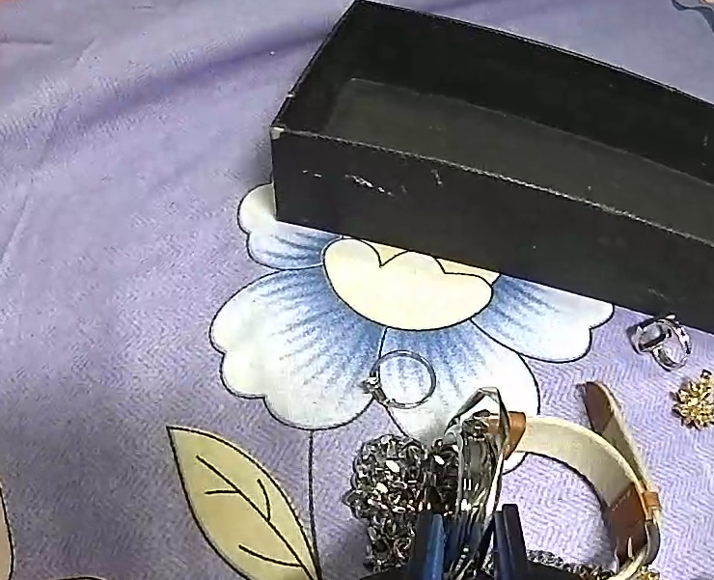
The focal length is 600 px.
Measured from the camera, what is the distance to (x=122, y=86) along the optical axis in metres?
0.215

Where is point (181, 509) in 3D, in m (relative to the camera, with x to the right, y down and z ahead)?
(-0.049, 0.056, 0.147)

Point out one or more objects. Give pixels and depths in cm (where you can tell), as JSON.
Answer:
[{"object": "watch", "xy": [477, 467], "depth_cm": 13.7}, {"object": "thin silver ring", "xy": [401, 380]}, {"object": "black open box", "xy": [549, 197], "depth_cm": 17.1}]

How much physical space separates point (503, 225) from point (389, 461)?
0.273 ft

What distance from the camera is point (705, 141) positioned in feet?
0.751

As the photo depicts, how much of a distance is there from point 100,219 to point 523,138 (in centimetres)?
17.5

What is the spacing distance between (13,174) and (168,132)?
6.5cm

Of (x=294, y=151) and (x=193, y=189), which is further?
(x=193, y=189)

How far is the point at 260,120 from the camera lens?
0.240 metres

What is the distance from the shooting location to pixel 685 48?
0.335m

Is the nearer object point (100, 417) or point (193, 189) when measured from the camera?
point (100, 417)

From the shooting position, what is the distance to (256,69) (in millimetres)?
249

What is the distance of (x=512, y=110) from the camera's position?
252mm

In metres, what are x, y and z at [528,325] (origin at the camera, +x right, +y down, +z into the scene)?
(0.057, 0.011, 0.191)

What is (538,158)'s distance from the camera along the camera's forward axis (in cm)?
24.1

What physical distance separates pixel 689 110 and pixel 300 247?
0.174 metres

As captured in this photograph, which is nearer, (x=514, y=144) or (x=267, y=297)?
(x=267, y=297)

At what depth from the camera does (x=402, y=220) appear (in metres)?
0.196
